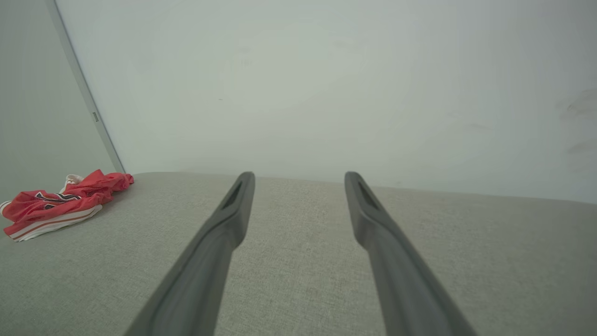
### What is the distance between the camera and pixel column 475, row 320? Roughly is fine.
Maybe 19 cm.

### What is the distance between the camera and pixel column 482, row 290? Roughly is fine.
Maybe 22 cm.

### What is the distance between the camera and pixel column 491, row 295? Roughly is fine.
Maybe 21 cm.

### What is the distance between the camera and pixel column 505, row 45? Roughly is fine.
Maybe 42 cm.

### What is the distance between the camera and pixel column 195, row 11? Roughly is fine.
Maybe 61 cm.

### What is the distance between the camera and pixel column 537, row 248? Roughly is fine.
Maybe 26 cm.

